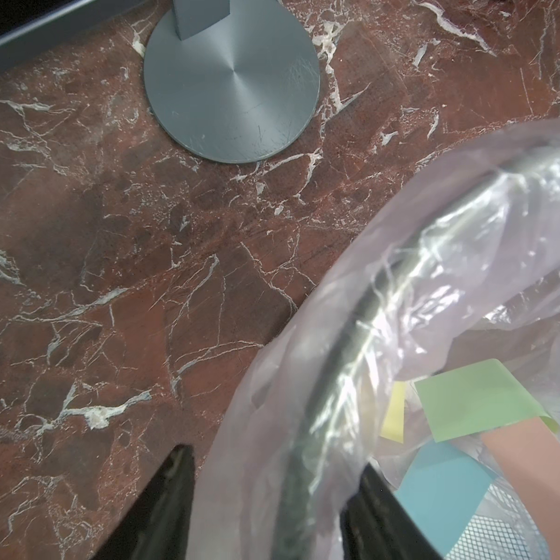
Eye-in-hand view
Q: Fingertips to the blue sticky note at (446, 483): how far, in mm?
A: ~220 mm
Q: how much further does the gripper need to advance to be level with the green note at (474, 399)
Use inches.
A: ~3.4 in
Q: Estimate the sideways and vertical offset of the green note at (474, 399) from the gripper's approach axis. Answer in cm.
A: 13.7 cm right; 6.9 cm down
